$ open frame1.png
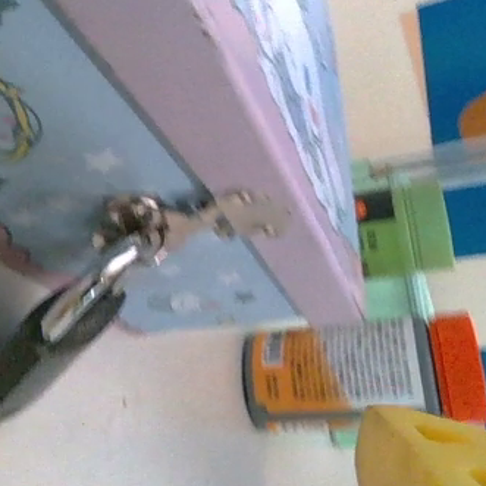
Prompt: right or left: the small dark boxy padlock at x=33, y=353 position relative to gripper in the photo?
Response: left

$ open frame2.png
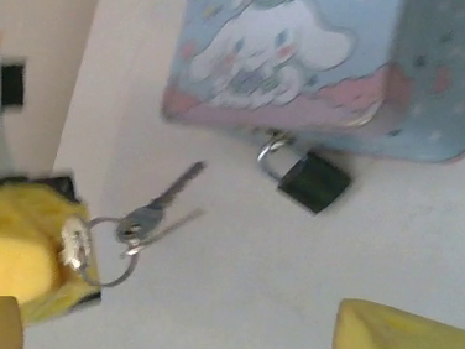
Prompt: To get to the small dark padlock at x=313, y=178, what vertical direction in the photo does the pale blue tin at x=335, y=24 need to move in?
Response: down

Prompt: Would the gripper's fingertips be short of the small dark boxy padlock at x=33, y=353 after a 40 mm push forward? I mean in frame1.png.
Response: no

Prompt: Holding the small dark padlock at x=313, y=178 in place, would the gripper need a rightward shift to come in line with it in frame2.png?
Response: yes

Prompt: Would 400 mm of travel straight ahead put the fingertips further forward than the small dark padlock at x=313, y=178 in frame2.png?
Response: yes

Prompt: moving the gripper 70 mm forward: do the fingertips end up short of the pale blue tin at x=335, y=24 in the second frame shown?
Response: yes

